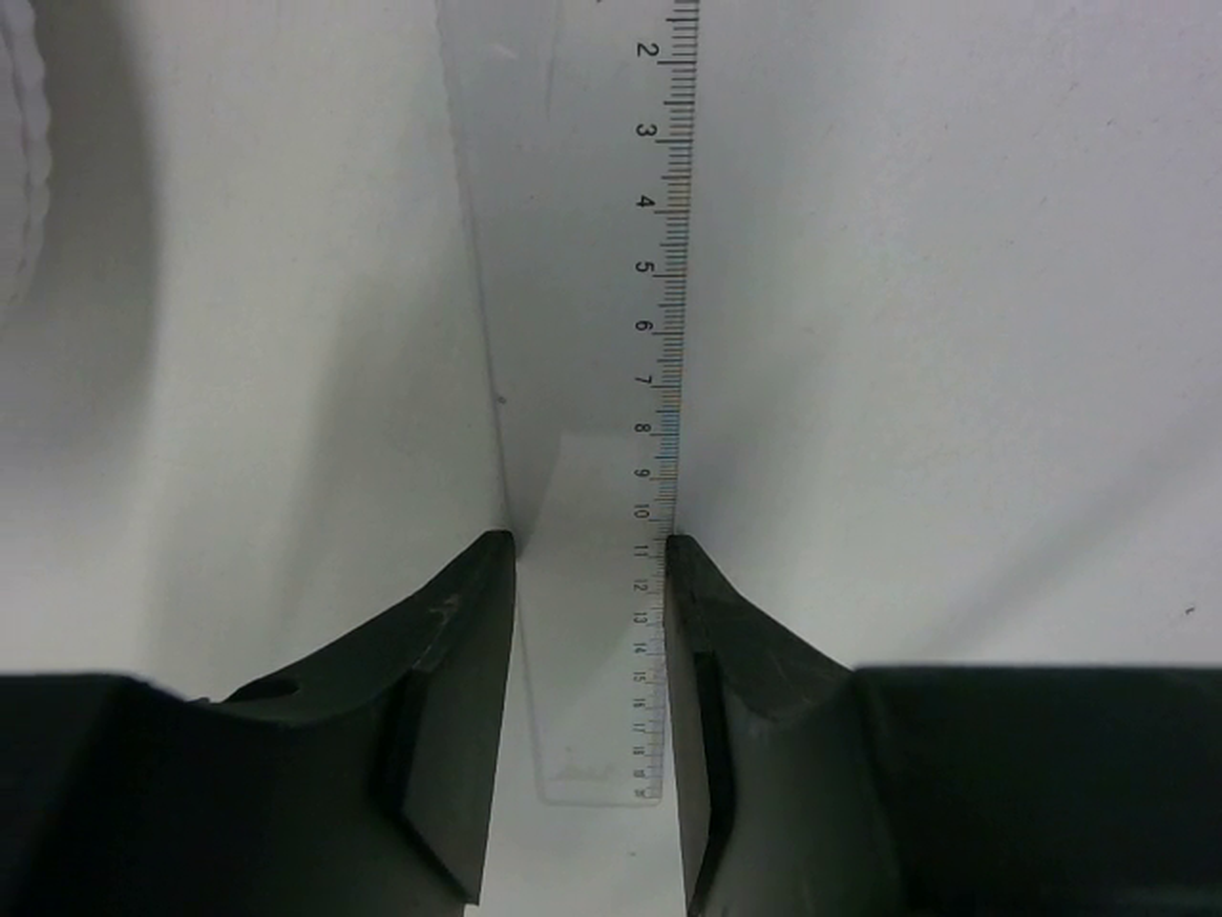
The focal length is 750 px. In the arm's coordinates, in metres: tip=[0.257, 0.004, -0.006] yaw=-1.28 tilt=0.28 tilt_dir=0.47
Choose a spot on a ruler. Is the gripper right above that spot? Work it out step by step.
Ruler: pixel (569, 90)
Where the gripper would land: (587, 550)
Error right in the picture ≈ 0.001 m
Error up in the picture ≈ 0.084 m
Picture right, in the arm's axes = (cos(yaw), sin(yaw)) = (cos(-1.28), sin(-1.28)) = (0.287, -0.958)
Picture up, in the arm's axes = (-sin(yaw), cos(yaw)) = (0.958, 0.287)
Move = error right × picture right + error up × picture up = 0.001 × (0.287, -0.958) + 0.084 × (0.958, 0.287) = (0.081, 0.023) m
New position = tip + move = (0.257, 0.004) + (0.081, 0.023) = (0.338, 0.027) m
Distance to move = √(0.081² + 0.023²) = 0.084 m
Lined up (within 0.02 m)? 0.084 ≥ 0.02, so no
